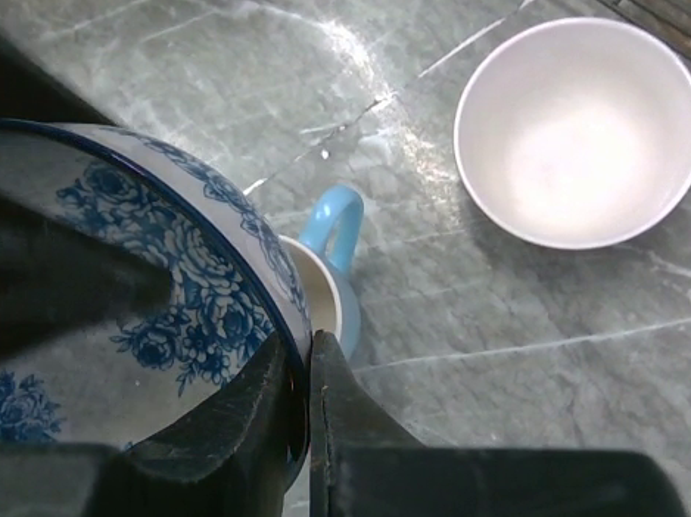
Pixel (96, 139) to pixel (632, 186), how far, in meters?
0.280 meters.
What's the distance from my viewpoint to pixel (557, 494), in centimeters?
3.2 centimeters.
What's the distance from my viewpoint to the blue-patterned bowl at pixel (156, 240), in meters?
0.170 meters.
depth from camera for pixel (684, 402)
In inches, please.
12.7 inches.
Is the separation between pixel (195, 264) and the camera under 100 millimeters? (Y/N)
N.
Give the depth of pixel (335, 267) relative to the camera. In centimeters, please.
28.2 centimeters.
